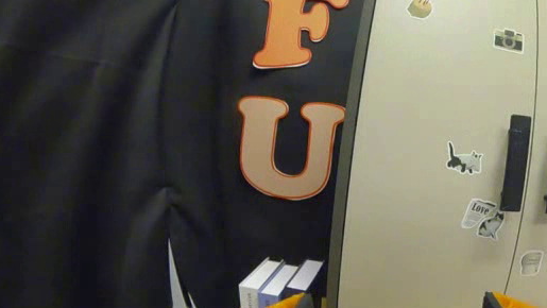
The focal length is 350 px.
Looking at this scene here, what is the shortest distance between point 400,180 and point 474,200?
112 millimetres

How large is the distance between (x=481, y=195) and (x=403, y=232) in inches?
5.01

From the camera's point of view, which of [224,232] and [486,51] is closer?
[486,51]

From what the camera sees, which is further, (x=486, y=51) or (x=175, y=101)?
(x=175, y=101)

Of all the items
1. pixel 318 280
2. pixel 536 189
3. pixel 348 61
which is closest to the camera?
pixel 536 189

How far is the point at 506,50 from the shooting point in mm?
383

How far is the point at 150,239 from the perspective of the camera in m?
1.037

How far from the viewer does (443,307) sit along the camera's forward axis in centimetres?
43.0

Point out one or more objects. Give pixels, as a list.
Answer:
- black curtain [43, 117]

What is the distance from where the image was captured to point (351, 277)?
18.37 inches

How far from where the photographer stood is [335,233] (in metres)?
0.468

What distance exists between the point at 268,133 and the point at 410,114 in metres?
0.619

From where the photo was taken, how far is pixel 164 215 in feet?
3.545

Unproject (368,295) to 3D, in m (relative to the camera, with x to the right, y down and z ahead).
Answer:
(0.125, 0.246, 0.462)

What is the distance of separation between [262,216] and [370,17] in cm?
77.3

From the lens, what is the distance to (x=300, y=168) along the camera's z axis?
0.995m

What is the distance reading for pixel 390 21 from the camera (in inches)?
17.10

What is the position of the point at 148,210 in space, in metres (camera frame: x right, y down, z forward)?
(-0.417, 0.202, 1.036)
